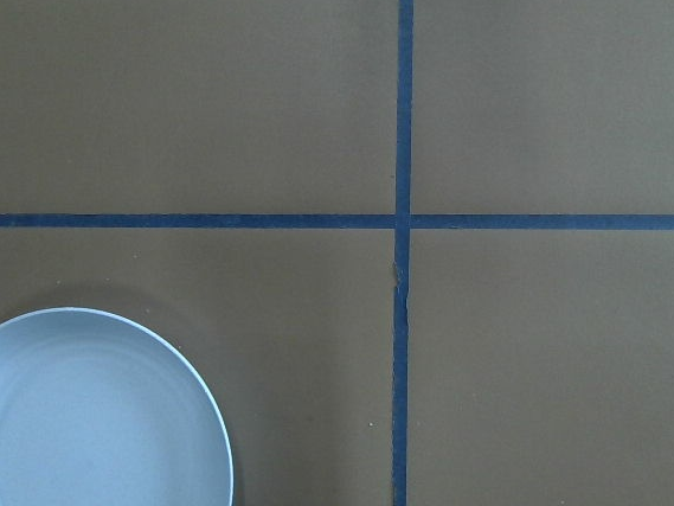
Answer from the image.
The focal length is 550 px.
Checking: how far is the point at (278, 335) from my camera right now (millimeters)? Number only.
392

I want to know how far the point at (597, 448) is from the camera. (in millimeters) Number only.
369

How far is the point at (650, 211) from me, looking through this camera (millimeters)? Number only.
370

Compute the depth of the point at (614, 500) in camera coordinates. (in millimeters) Number only.
367

Work out how far the point at (237, 202) is from the camera's viewpoint. (in millimeters) Number only.
397

Tell me how far into the scene the point at (83, 337) sits, measured from the camera. (in millimeters) Number only.
394

